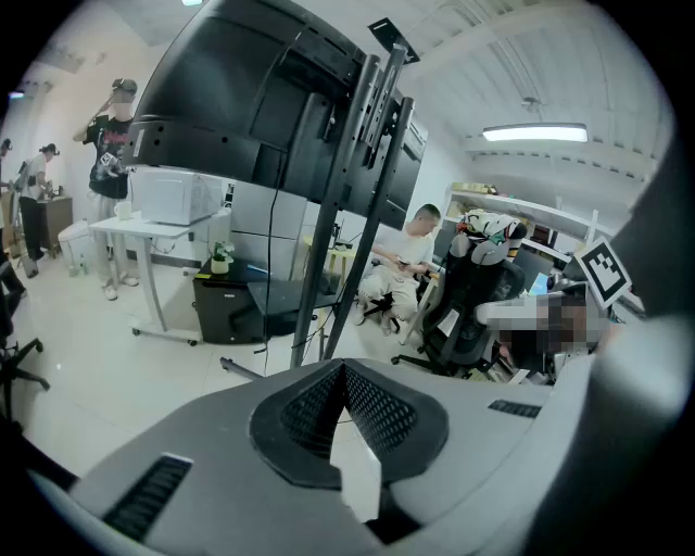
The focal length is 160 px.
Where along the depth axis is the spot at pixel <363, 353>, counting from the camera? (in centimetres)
It's about 131.5 centimetres away.

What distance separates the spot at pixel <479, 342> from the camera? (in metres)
It's roughly 0.752 metres from the lens.

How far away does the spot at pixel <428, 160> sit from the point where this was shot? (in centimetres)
Maybe 190.4 centimetres.

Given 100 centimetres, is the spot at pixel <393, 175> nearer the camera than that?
yes

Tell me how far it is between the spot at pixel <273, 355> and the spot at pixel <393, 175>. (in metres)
Approximately 1.251 metres.

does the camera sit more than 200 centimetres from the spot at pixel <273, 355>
no

